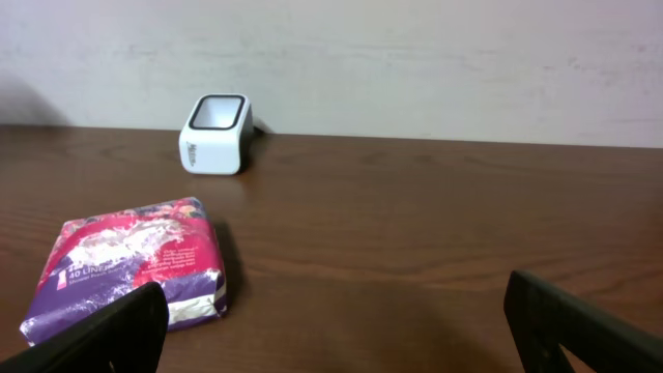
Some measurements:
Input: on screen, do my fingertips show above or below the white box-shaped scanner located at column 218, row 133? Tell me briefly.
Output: In the frame, the fingertips are below the white box-shaped scanner located at column 218, row 133.
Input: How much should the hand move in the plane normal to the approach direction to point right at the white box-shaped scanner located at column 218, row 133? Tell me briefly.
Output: Shift 15.7 cm to the left and 5.7 cm down.
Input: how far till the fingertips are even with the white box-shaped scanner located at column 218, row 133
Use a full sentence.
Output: The axial distance from the jaws to the white box-shaped scanner located at column 218, row 133 is 38.3 cm.
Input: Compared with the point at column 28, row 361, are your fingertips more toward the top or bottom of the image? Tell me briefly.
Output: The fingertips are closer to the top edge than the point at column 28, row 361.
